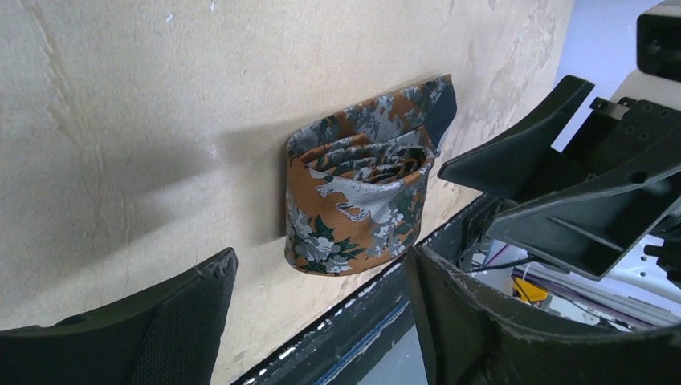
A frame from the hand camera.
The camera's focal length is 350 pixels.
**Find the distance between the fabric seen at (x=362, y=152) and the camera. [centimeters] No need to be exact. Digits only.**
22

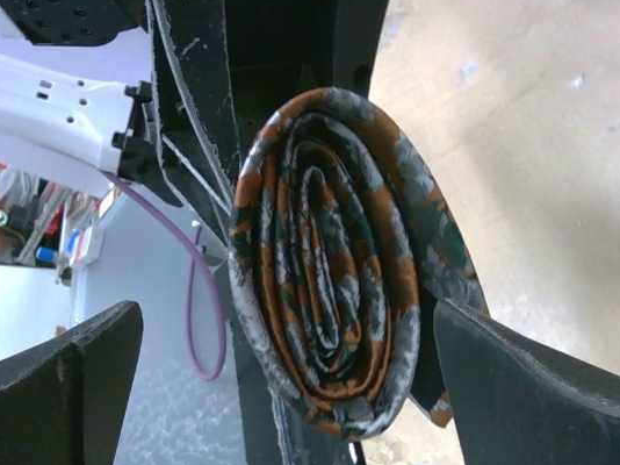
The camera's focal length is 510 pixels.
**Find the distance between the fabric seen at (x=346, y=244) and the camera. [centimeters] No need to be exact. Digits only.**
17

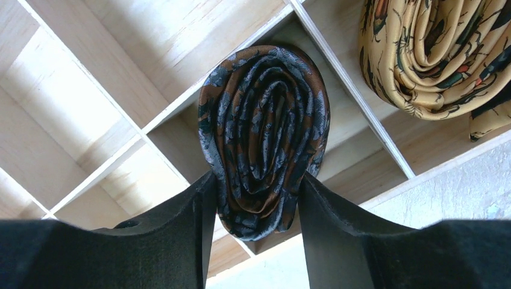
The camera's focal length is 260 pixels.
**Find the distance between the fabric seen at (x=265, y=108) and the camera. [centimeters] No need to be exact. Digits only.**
13

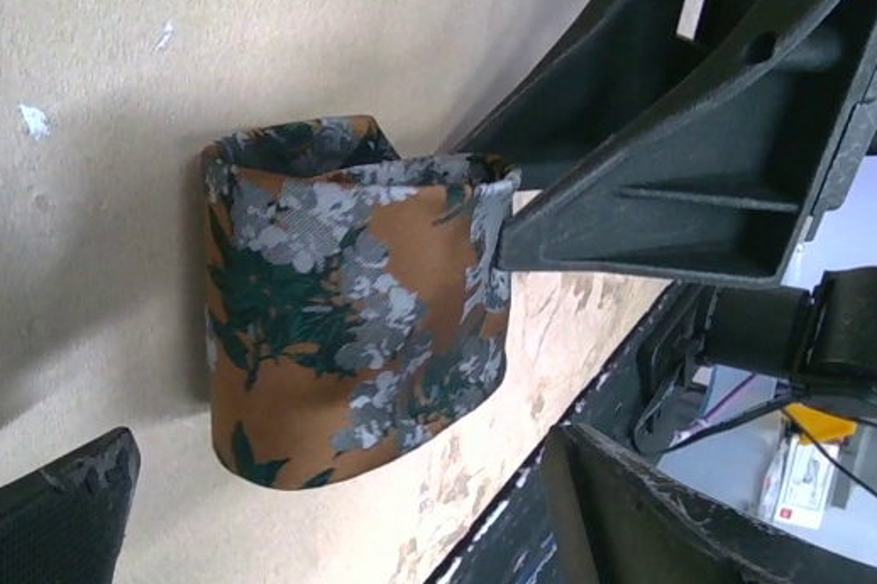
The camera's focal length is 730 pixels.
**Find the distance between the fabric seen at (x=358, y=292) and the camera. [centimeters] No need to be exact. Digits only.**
15

